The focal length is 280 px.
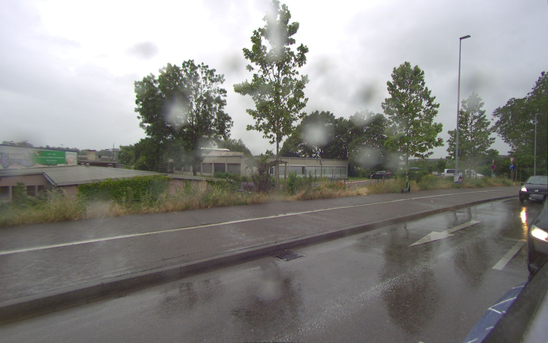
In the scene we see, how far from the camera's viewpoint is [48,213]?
6.49 m

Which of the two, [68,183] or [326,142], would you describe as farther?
[326,142]

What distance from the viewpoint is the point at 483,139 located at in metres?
26.2

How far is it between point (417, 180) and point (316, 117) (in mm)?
56239

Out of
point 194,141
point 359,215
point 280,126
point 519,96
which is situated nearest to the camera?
point 359,215

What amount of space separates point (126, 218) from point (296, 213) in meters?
4.51

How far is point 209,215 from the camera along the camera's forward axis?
7.75m

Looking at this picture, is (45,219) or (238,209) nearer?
(45,219)

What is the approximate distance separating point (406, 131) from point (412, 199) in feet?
24.1

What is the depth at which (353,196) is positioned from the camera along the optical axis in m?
13.4

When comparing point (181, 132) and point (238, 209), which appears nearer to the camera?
point (238, 209)

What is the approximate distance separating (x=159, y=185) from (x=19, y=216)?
1349cm

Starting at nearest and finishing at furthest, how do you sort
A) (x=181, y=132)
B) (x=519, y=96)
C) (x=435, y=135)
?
1. (x=435, y=135)
2. (x=181, y=132)
3. (x=519, y=96)

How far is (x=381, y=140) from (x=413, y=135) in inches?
1755

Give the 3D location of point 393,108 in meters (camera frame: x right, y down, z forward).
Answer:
(8.91, -4.14, 20.53)

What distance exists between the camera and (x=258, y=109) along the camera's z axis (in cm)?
1350

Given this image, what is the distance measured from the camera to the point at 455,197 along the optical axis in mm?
15117

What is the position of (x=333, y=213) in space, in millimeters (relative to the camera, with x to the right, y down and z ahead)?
(1923, 1333, 8590)

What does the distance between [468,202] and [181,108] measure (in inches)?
1136

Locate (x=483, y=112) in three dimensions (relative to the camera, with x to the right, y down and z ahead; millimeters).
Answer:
(20235, -5061, 26927)

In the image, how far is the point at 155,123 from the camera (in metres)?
34.2

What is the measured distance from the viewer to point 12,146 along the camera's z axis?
4247cm

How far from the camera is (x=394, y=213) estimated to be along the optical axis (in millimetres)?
8998
